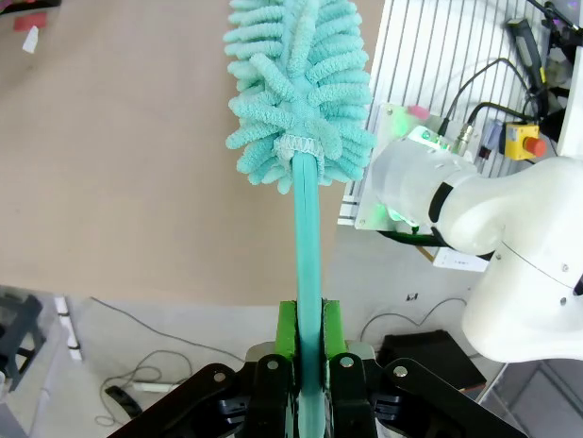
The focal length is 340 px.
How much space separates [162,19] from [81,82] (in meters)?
0.120

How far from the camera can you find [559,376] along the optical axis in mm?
2205

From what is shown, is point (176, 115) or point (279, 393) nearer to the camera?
point (279, 393)

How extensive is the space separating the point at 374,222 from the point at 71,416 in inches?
96.01

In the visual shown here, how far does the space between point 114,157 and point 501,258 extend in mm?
461

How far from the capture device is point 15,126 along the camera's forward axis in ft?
1.058

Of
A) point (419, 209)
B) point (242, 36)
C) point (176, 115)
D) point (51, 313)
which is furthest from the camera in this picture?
point (51, 313)

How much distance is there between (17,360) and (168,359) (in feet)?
2.974

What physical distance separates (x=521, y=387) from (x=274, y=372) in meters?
3.636

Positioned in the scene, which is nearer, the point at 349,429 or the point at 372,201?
the point at 349,429

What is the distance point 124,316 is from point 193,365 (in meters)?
0.469

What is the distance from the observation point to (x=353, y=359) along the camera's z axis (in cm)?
10.5

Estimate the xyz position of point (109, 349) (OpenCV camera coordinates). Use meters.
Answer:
(-0.969, 0.689, 1.555)

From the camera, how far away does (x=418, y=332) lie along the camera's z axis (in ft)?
6.248

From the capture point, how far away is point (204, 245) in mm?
447

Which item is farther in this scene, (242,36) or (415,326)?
(415,326)

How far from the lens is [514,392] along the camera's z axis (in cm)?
249.3

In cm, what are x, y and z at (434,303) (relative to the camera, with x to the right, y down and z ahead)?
(82.6, 48.8, 182.8)

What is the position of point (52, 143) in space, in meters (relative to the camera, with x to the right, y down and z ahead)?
(-0.297, -0.095, 0.346)

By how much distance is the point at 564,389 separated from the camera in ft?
6.828

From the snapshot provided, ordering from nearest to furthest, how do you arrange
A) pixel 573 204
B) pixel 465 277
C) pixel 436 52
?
1. pixel 573 204
2. pixel 436 52
3. pixel 465 277

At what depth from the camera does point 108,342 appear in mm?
1534

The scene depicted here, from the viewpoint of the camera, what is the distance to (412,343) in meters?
1.812
